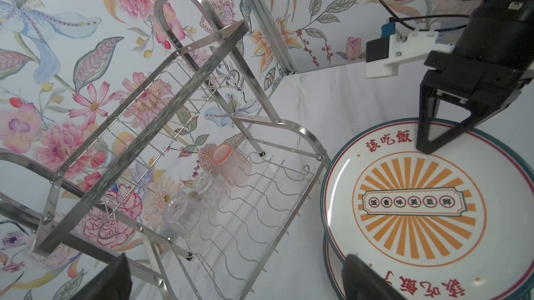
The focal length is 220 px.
<question>Does the steel two-tier dish rack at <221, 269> lie on the left-hand or right-hand side of the gripper?</question>
<answer>left</answer>
<question>In gripper-forward terms, how far away is the white plate at <440, 217> from the tips in millimetres?</question>
<answer>121 mm</answer>
<question>Left or right of the claw is the white plate at <440, 217>?</question>
<answer>right</answer>
